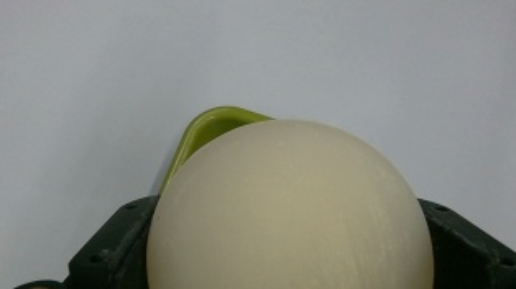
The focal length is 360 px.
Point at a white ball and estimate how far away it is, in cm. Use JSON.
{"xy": [291, 258], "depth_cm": 7.1}
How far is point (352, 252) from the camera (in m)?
0.072
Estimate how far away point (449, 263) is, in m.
0.077
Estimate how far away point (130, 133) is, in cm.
20.4
